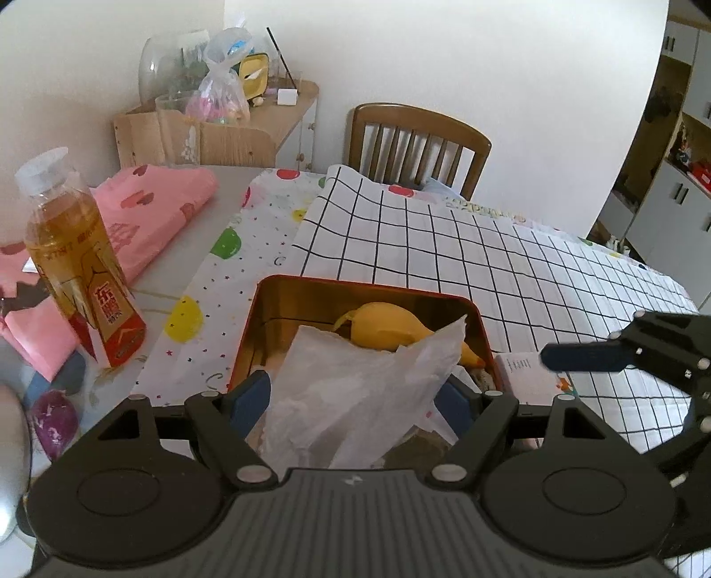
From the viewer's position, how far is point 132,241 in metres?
0.328

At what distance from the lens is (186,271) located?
0.334 m

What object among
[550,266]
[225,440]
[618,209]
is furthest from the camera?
[618,209]

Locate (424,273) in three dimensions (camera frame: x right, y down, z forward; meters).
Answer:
(0.086, -0.027, 0.388)

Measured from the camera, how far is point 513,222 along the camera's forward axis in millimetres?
520

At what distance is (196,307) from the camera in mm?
301

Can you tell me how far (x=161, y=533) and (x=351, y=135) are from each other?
1131mm

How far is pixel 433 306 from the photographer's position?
27.8 cm

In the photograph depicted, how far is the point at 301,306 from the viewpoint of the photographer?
0.915 feet

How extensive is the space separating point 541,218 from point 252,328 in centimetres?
138.4

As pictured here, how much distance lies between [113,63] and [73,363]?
0.571 metres

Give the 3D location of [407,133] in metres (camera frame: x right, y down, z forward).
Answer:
(0.187, -0.548, 1.015)

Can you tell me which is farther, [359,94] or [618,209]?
[618,209]

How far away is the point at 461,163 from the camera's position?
1.009 metres

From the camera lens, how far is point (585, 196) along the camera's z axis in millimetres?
1133

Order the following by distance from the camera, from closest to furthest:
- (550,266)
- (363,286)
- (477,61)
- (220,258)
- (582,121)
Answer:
(363,286), (220,258), (550,266), (477,61), (582,121)

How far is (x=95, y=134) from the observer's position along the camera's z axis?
430 mm

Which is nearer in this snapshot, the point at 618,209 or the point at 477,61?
the point at 477,61

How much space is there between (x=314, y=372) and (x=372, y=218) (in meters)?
0.305

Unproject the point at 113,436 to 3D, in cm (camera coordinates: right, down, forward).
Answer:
(-6.5, 3.9, 6.8)

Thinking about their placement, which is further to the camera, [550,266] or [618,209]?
[618,209]

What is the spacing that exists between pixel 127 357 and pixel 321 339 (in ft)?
0.616

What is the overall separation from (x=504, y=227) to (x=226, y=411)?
514 mm
